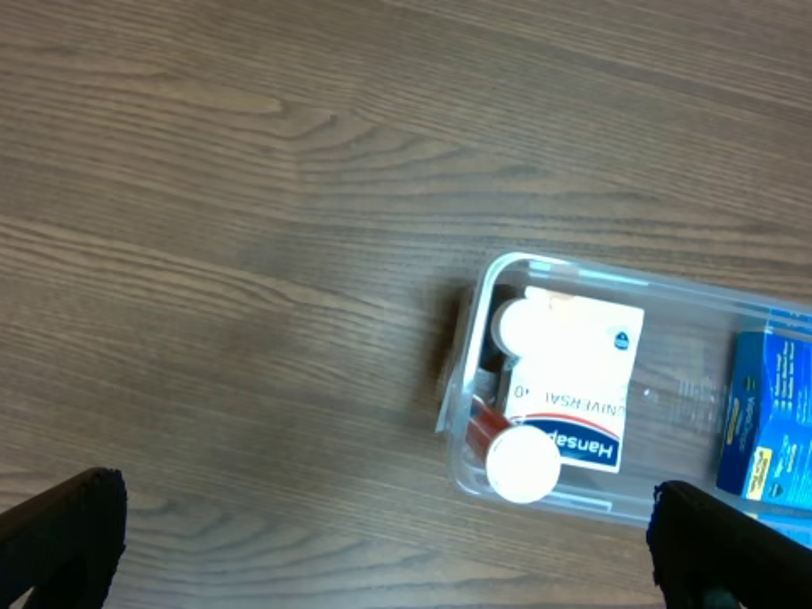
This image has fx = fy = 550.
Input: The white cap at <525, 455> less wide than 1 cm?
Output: Nope.
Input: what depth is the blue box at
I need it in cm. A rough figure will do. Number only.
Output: 36
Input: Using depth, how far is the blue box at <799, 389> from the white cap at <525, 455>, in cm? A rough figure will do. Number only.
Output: 25
